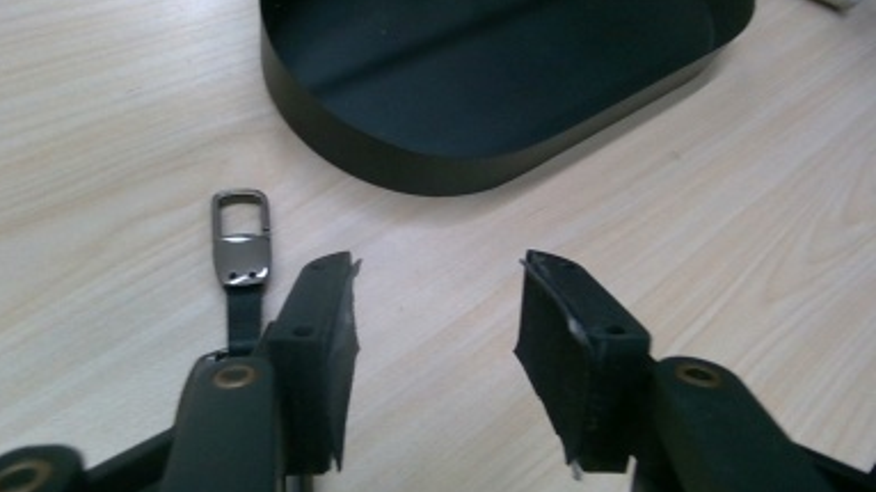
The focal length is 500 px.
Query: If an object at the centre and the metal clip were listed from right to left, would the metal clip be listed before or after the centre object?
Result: After.
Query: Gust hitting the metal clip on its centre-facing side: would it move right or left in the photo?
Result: Left.
